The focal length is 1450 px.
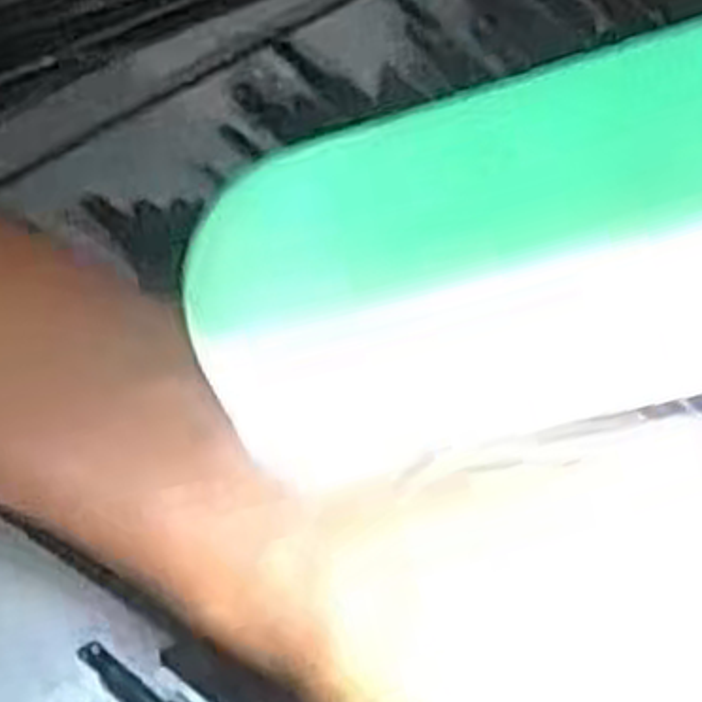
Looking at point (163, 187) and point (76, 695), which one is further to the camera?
point (163, 187)

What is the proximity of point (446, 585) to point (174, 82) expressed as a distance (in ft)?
0.517

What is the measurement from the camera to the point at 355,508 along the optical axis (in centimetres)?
24.3

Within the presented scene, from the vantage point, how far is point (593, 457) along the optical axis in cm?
23.8

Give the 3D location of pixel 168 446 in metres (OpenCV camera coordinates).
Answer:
(-0.031, 0.016, 0.250)

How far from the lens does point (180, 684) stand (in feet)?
0.983

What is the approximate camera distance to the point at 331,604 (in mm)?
241

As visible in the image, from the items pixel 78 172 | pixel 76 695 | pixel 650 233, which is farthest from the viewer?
pixel 78 172

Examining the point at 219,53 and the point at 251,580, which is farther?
the point at 219,53

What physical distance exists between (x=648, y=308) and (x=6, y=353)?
0.181m

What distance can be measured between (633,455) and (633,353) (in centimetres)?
14.9

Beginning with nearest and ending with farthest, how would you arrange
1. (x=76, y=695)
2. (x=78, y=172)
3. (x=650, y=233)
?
(x=650, y=233) < (x=76, y=695) < (x=78, y=172)

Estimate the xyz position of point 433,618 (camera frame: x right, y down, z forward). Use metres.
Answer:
(0.013, 0.044, 0.235)

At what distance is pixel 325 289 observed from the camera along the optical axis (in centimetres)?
9.6

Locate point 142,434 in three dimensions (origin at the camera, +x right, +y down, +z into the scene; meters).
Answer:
(-0.035, 0.014, 0.250)

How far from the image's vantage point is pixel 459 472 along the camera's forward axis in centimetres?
24.2

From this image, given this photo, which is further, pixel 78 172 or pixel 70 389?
pixel 78 172

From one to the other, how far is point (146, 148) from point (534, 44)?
9.5 cm

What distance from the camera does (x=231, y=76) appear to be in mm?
345

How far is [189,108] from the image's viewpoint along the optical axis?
0.343 meters

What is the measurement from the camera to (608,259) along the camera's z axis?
0.287 ft
